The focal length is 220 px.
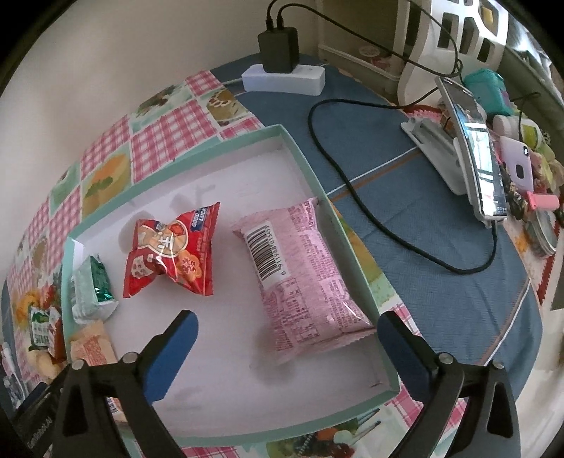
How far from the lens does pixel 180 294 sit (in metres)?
0.16

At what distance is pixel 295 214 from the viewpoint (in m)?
0.13

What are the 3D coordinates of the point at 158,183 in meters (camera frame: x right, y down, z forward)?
(-0.125, -0.064, 0.180)

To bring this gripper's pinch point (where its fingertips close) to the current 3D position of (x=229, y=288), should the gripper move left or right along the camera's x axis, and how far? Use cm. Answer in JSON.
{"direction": "left", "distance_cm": 4.3}

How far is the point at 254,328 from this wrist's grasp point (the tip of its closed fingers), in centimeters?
3.3

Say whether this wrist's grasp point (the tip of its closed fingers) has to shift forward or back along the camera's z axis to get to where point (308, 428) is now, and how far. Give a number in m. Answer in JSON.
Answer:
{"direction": "back", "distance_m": 0.031}

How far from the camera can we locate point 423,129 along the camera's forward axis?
0.19 metres

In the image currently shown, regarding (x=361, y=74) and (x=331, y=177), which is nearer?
(x=331, y=177)

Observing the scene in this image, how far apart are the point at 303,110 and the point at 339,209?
0.14 m

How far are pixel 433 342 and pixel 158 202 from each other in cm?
27.9

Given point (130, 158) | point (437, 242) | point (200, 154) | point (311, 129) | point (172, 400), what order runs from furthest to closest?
point (130, 158) > point (311, 129) > point (200, 154) > point (437, 242) > point (172, 400)

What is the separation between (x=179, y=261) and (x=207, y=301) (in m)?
0.04

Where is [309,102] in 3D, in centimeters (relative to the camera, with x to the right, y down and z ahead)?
(3.0, -18.4, 22.8)

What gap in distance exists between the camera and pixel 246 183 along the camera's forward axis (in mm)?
186

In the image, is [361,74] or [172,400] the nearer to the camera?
[172,400]

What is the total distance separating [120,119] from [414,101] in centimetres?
49.2

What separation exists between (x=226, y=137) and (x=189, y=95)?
15.7 centimetres

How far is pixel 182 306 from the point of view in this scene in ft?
0.50

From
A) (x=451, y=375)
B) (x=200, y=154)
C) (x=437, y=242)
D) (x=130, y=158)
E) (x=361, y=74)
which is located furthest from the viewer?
(x=361, y=74)

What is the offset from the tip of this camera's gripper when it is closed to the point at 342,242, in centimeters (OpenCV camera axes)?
(3.4, -4.0, 0.5)

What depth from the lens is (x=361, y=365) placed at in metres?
0.13

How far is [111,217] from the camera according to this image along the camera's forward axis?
0.606ft

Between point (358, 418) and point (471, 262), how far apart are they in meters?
0.16

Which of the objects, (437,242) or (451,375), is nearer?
(451,375)

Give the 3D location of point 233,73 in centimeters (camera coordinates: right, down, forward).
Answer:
(-9.0, -30.4, 27.7)

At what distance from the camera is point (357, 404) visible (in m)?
0.11

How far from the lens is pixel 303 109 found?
0.731ft
